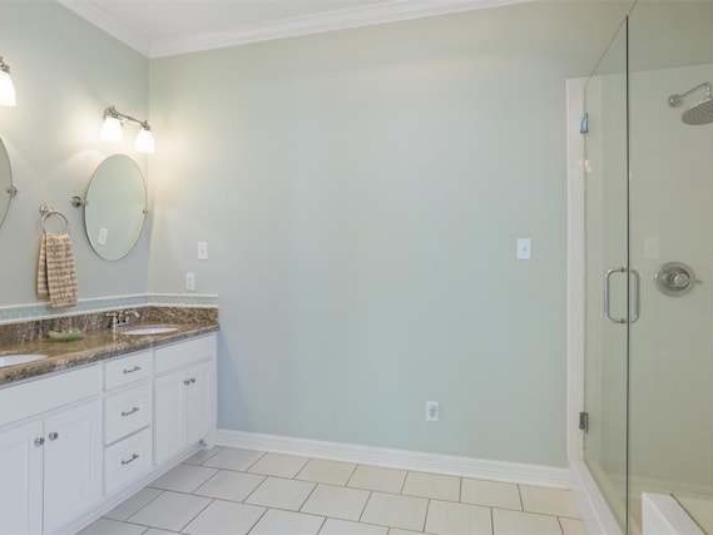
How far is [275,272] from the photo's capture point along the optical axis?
2633mm

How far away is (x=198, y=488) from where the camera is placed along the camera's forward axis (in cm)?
219

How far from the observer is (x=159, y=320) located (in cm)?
283

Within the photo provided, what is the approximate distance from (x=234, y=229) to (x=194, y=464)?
139 centimetres

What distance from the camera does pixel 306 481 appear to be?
2269 millimetres

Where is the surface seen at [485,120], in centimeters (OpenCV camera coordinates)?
(69, -78, 233)

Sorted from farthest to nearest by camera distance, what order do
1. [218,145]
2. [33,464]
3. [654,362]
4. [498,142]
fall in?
[218,145] → [498,142] → [654,362] → [33,464]

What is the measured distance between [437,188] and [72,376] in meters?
1.93

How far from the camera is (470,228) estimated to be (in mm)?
2342

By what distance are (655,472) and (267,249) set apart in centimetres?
222

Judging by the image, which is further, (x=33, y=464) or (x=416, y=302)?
(x=416, y=302)

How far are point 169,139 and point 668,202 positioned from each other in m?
2.80

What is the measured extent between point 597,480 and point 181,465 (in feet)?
7.04

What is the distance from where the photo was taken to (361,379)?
2.50m

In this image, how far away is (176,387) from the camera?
2.33 meters

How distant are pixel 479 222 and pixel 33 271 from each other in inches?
90.4

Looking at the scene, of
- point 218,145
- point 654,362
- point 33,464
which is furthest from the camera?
point 218,145

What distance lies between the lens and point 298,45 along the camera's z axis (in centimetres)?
259

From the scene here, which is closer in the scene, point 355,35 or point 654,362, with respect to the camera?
point 654,362

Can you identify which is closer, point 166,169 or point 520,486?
point 520,486

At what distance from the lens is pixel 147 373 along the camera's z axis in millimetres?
2113

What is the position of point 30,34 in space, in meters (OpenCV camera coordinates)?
(-1.60, -1.14, 2.09)

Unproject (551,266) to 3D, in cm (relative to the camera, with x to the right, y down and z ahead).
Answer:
(101, -1, 225)
